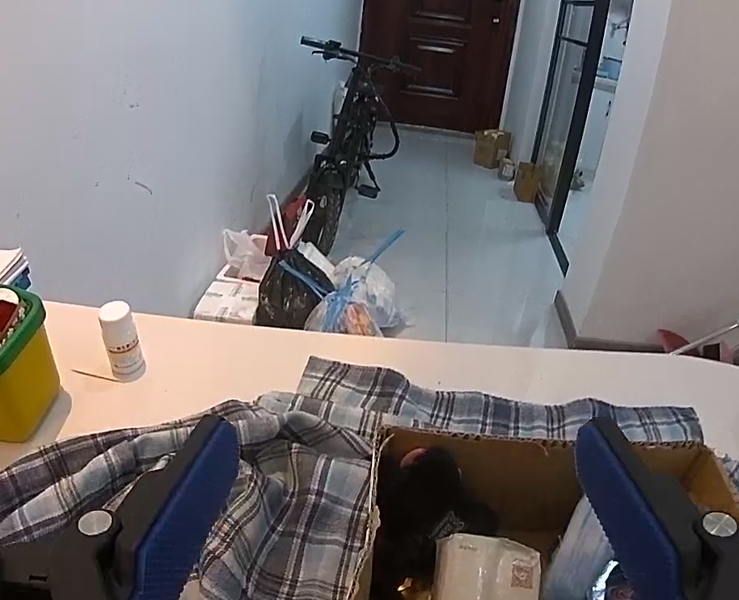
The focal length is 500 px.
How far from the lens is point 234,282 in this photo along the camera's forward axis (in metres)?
1.54

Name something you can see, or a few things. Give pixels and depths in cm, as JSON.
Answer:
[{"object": "plaid shirt", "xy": [288, 549], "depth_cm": 27.9}]

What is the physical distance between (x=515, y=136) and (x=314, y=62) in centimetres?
160.9

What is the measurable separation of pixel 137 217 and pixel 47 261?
1.083 ft

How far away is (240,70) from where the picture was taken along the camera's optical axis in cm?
149.3

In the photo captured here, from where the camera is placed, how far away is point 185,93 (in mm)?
1173

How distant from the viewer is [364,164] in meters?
2.57

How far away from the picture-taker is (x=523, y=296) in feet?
6.37

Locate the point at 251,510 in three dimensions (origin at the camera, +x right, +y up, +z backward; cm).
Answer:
(-7.1, -12.4, -27.0)

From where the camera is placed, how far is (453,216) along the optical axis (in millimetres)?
2535

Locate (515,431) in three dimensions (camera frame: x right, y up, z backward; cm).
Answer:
(11.7, -10.8, -38.1)

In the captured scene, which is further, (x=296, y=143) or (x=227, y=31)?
(x=296, y=143)

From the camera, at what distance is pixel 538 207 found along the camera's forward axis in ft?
8.85

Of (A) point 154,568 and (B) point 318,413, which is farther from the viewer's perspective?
(B) point 318,413

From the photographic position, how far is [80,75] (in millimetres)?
740

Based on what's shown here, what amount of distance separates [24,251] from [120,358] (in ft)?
1.65

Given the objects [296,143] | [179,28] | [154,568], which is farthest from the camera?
[296,143]

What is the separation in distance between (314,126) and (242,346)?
95.92 inches
